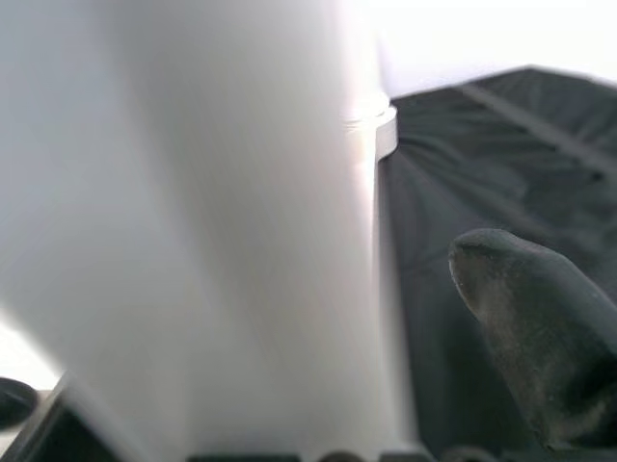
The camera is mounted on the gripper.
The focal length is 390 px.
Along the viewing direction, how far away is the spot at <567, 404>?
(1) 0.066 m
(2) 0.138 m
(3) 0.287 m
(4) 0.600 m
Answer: (1) 0.066 m
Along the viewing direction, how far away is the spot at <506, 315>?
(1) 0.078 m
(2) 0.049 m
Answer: (1) 0.078 m
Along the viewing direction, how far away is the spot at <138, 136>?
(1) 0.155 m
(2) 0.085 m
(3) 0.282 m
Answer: (1) 0.155 m
